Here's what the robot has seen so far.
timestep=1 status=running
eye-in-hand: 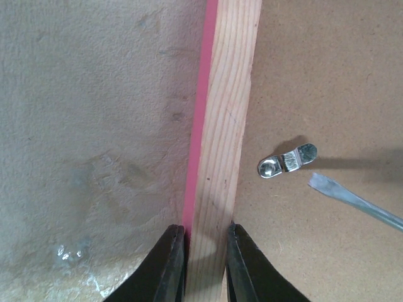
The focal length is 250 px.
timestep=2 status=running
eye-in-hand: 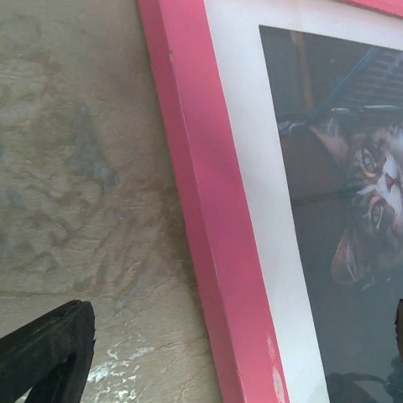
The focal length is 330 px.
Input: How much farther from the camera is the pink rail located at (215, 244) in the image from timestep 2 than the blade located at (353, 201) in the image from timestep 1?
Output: 3 cm
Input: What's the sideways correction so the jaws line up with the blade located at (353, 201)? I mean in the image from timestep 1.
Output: Right by 6 cm
